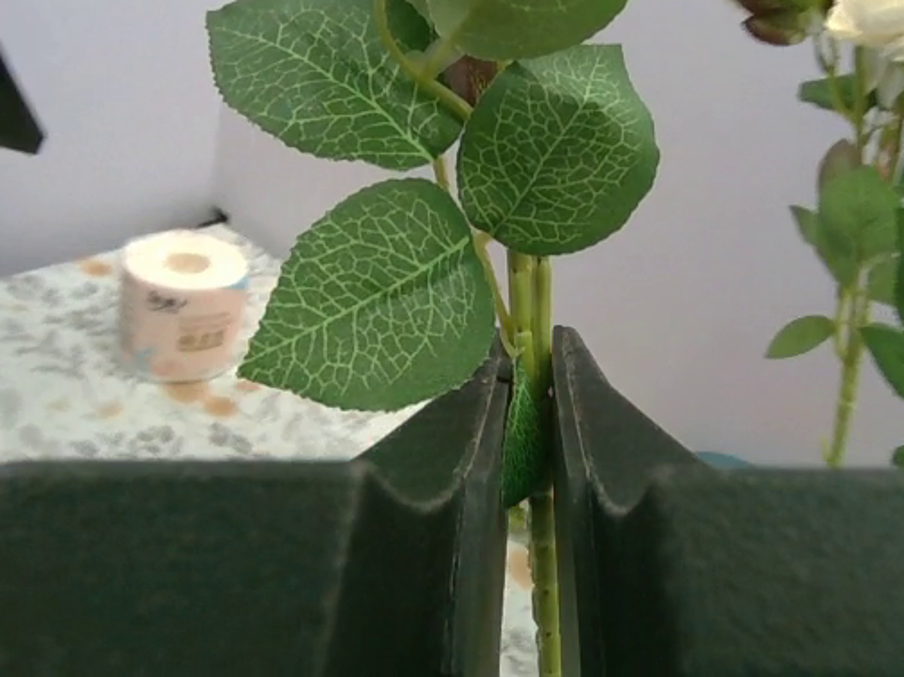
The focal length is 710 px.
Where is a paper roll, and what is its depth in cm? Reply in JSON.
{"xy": [182, 277], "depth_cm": 63.1}
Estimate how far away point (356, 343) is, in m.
0.102
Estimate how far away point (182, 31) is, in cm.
82.8
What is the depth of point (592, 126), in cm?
11.3
